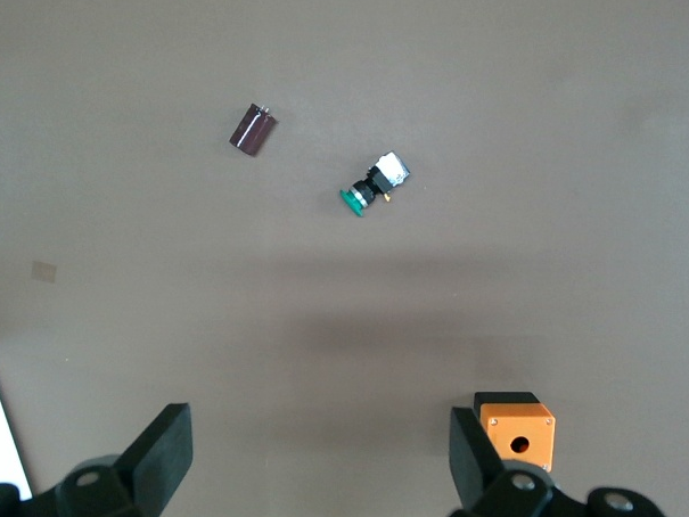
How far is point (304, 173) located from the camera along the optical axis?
0.521m

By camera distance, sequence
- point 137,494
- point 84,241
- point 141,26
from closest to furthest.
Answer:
point 137,494 → point 141,26 → point 84,241

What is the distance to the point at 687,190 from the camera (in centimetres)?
51.0

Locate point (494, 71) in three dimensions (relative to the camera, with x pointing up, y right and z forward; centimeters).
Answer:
(21.3, 17.1, 49.4)

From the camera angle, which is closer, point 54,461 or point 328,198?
point 328,198

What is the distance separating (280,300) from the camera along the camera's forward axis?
0.546 m

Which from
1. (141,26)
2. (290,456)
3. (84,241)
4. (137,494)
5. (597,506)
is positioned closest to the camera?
(597,506)

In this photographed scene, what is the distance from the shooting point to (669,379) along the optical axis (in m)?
0.548

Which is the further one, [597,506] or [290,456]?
[290,456]

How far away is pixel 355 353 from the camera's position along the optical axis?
555 mm

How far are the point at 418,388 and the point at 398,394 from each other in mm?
27

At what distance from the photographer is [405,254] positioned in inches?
20.97

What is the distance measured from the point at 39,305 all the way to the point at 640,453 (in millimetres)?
797

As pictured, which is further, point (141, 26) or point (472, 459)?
point (141, 26)

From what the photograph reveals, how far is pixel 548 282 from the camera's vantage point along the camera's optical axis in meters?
0.533

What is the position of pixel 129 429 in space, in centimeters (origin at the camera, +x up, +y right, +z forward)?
(-22.5, -28.2, 58.1)

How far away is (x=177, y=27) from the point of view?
498 millimetres

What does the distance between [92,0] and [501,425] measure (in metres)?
0.669

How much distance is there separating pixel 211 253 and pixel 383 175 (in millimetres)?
228

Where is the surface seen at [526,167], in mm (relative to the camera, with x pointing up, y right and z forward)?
(106, 214, 511)

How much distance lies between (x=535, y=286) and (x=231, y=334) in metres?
0.381

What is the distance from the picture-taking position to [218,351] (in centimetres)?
56.0

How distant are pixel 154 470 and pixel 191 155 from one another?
0.456 meters
